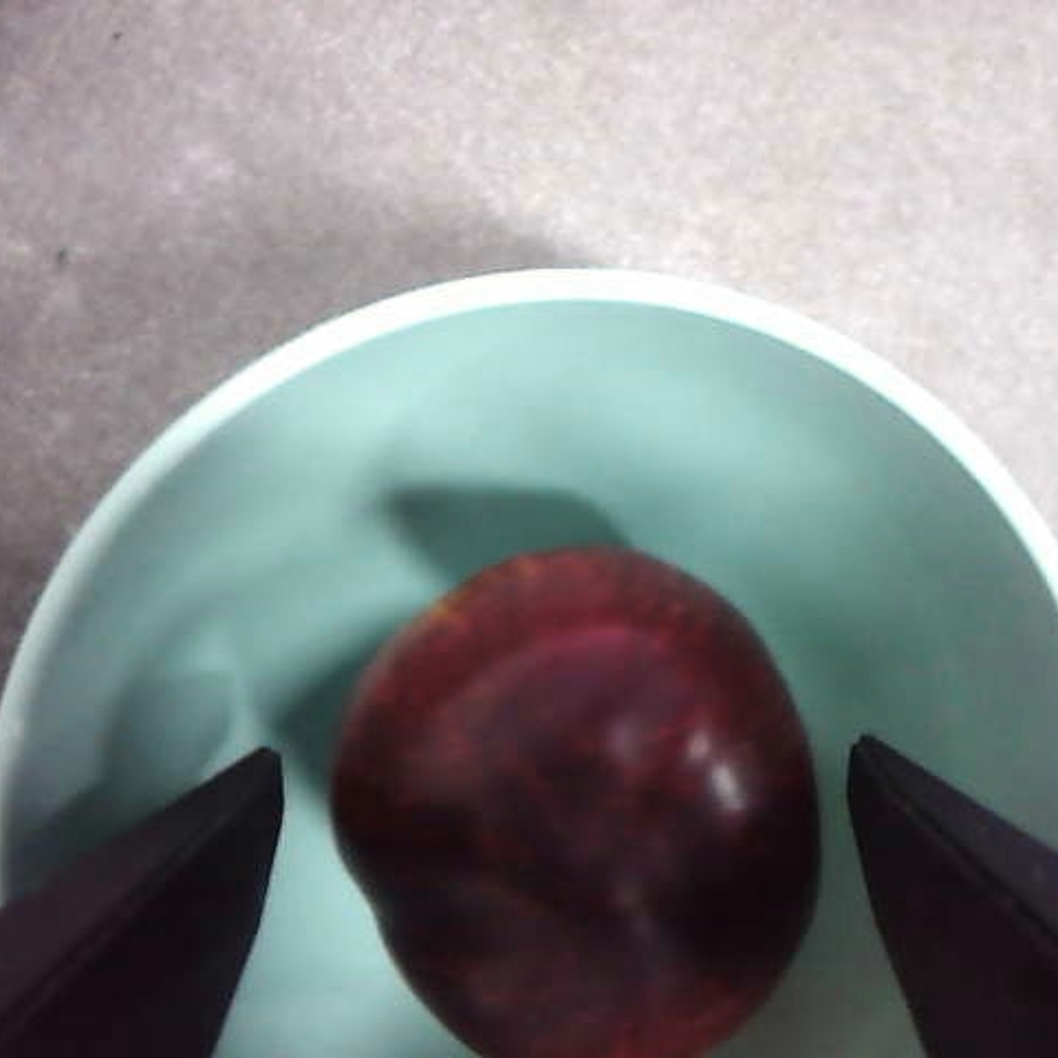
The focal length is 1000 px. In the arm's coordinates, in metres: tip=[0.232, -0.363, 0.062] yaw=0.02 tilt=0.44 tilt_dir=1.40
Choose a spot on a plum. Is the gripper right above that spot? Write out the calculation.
Plum: at (576, 807)
Going straight down, the gripper lands at: (577, 770)
Error right in the image ≈ -0.002 m
Error up in the image ≈ -0.001 m
Image right, in the arm's axes = (cos(yaw), sin(yaw)) = (cos(0.02), sin(0.02)) = (1.000, 0.020)
Image up, in the arm's axes = (-sin(yaw), cos(yaw)) = (-0.020, 1.000)
Move = error right × image right + error up × image up = -0.002 × (1.000, 0.020) + (-0.001) × (-0.020, 1.000) = (-0.002, -0.001) m
Goal = tip + move = (0.232, -0.363) + (-0.002, -0.001) = (0.230, -0.364) m
Length of the move = √((-0.002)² + (-0.001)²) = 0.002 m
Lined up (within 0.02 m)? 0.002 < 0.02, so yes
